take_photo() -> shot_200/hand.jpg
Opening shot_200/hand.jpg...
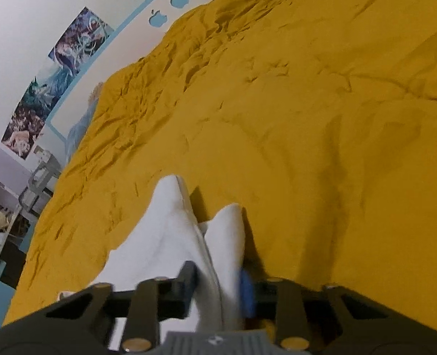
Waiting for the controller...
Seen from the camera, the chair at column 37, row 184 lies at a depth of 61.3 inches.
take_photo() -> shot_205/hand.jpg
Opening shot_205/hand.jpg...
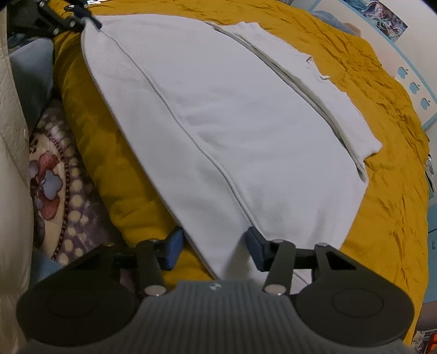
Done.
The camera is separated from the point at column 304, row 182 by 8.6 inches.
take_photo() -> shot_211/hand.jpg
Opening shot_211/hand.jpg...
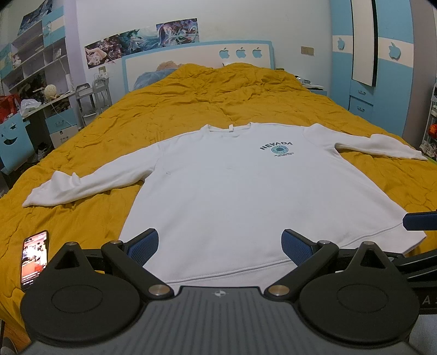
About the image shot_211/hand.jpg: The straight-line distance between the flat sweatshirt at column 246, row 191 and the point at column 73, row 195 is 16.2 inches.
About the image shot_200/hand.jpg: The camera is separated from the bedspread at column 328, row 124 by 6.0 inches.
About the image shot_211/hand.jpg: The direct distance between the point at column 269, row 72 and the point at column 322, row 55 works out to 38.4 inches.
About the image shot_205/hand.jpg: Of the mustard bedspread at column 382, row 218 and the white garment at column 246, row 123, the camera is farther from the mustard bedspread.
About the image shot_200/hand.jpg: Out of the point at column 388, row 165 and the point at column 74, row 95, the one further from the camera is the point at column 74, row 95.
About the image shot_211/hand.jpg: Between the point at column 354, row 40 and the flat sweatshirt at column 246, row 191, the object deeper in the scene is the point at column 354, row 40.
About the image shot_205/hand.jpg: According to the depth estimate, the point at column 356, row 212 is 9.5 inches from the camera.
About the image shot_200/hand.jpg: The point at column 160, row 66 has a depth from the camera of 40.2 inches.
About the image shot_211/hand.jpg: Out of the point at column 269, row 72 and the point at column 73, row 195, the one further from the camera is the point at column 269, row 72.
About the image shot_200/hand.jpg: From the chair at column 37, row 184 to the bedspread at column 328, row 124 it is 75.7 inches.
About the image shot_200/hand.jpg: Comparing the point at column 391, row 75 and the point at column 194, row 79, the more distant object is the point at column 194, row 79.
